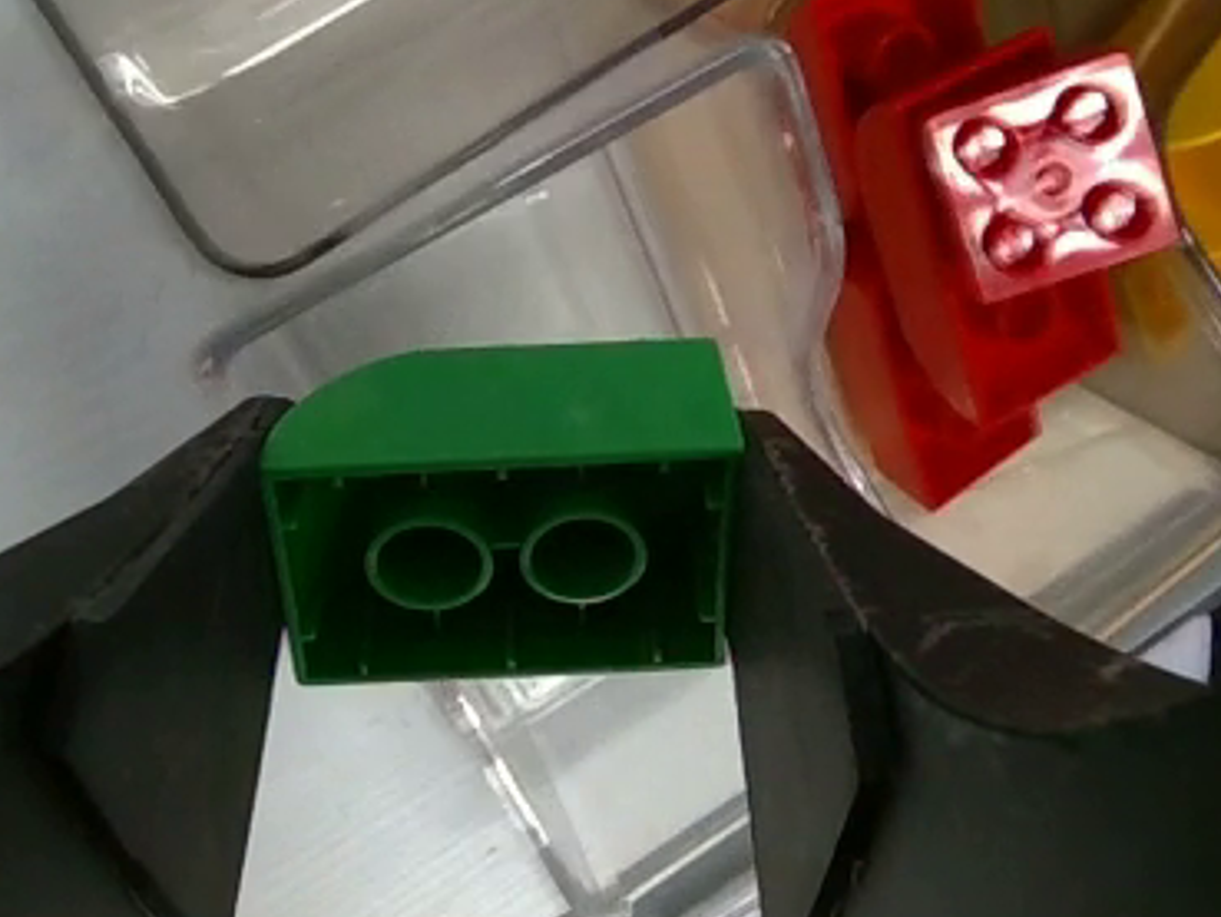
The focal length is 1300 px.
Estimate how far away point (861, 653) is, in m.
0.081
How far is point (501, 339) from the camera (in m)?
0.240
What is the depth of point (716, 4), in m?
0.162
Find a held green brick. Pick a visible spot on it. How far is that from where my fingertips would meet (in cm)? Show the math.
Where the fingertips would meet: at (507, 437), depth ≈ 14.9 cm
Held green brick: at (497, 481), depth ≈ 13.7 cm
Ahead = object depth − fingertip depth = 13.7 − 14.9 = -1.2 cm
Right of the fingertips ≈ -0.1 cm
Down from the fingertips ≈ 0.3 cm
Straight-line distance = √(ahead² + right² + down²) = √((-1.2)² + (-0.1)² + 0.3²) = 1.2 cm
